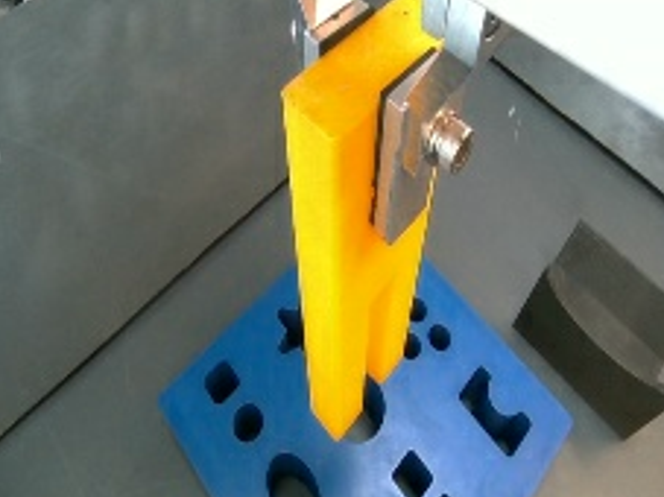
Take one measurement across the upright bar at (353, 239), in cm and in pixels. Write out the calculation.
Real span: about 15.6 cm
Edges: (346, 431), (361, 28)
Apparent span = sqrt((361 - 346)^2 + (431 - 28)^2) = 403 px
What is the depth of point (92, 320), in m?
0.397
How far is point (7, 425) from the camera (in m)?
0.374
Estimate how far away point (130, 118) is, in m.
0.381
